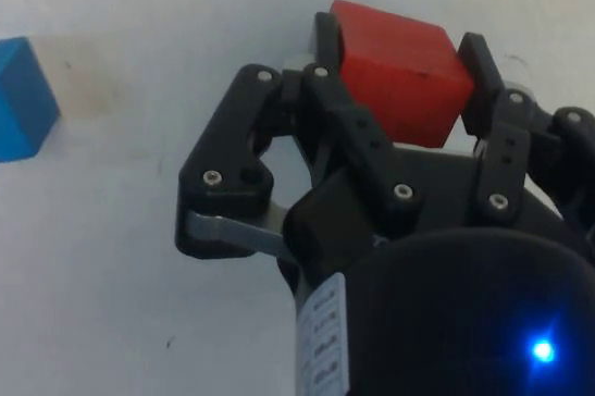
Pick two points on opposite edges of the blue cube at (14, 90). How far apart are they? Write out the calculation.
True size ~ 6.7 cm
Edge pixels: (14, 38), (14, 160)
Apparent size = 160 - 38 = 122 px
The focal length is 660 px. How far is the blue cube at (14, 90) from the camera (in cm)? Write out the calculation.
Distance = focal length * true size / apparent size = 660 * 6.7 / 122 = 36.2 cm
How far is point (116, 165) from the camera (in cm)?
42.2
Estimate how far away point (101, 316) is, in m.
0.502
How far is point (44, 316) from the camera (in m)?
0.500
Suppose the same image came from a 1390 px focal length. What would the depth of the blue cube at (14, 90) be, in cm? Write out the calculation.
Distance = focal length * true size / apparent size = 1390 * 6.7 / 122 = 76.3 cm
